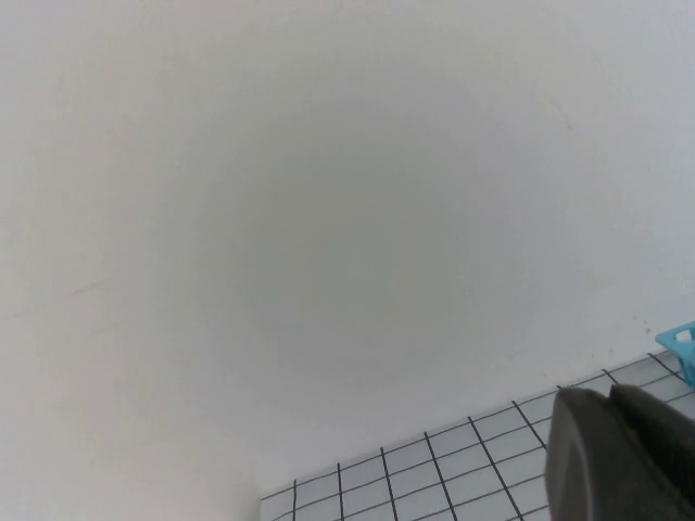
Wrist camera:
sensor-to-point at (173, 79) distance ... 0.577 m
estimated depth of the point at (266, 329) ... 0.660 m
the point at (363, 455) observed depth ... 0.725 m
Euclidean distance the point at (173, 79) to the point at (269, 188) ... 0.125 m
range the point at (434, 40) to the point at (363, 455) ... 0.433 m
